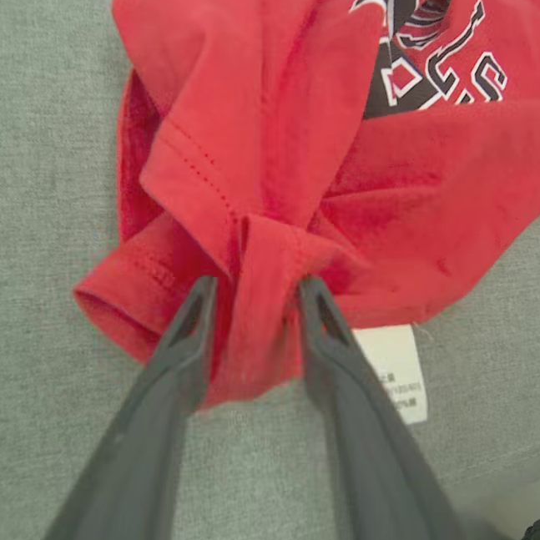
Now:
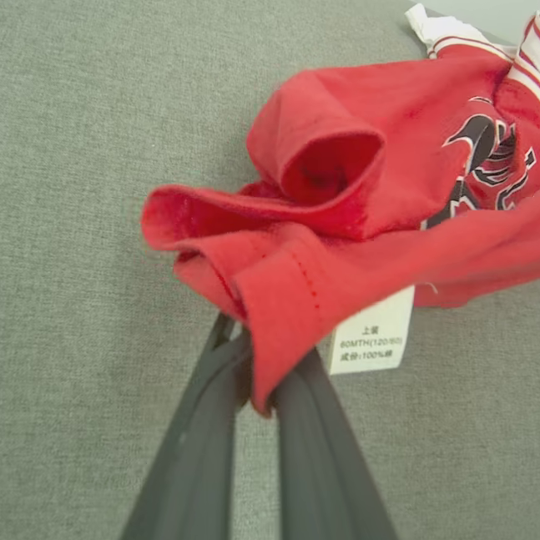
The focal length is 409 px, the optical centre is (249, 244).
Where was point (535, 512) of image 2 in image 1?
[513, 411]
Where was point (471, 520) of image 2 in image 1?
[437, 432]
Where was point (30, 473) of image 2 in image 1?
out of view
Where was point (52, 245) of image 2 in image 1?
out of view
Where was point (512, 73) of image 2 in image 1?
out of view
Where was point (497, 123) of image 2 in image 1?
out of view
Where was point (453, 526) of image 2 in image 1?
[416, 442]
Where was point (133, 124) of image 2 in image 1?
out of view
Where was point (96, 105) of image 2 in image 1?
out of view
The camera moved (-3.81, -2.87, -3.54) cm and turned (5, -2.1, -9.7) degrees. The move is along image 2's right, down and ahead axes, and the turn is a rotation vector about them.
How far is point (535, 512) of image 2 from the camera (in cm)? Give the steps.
Match in image 1: (513, 411)
Lens distortion: too large to triangulate
Depth by eye ≈ 19.8 cm
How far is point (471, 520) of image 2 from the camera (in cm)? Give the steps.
Match in image 1: (437, 432)
Lens distortion: too large to triangulate
Depth by eye ≈ 18.4 cm
